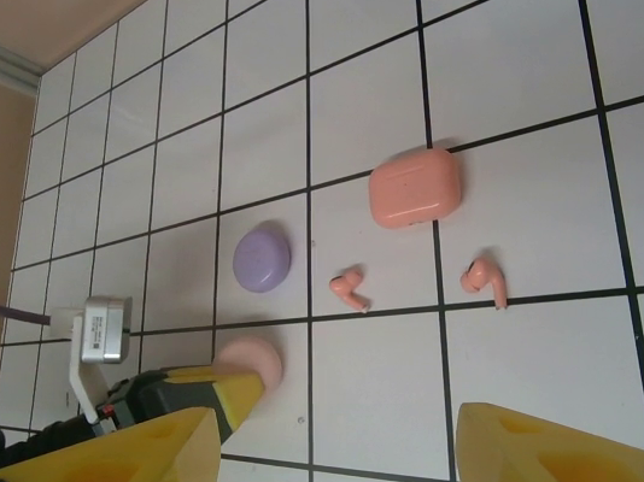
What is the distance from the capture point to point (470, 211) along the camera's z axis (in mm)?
291

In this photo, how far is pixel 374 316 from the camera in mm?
314

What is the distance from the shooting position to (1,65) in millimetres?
728

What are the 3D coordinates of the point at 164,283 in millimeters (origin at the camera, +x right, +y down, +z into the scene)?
(-148, 41, 449)

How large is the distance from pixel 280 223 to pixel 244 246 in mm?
34

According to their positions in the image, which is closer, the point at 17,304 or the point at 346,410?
the point at 346,410

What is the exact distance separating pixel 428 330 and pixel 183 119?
334mm

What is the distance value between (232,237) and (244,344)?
3.89 inches

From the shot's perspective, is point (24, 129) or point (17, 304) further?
point (24, 129)

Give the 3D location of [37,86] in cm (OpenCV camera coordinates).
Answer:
(-45.4, -24.8, 76.6)

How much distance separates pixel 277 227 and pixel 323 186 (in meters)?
0.051

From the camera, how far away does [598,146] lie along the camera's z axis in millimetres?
257

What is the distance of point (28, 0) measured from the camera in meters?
0.631

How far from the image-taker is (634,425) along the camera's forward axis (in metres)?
0.221

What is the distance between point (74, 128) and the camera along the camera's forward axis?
2.054 feet

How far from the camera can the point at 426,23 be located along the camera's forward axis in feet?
1.112

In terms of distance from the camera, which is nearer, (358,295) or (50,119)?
(358,295)
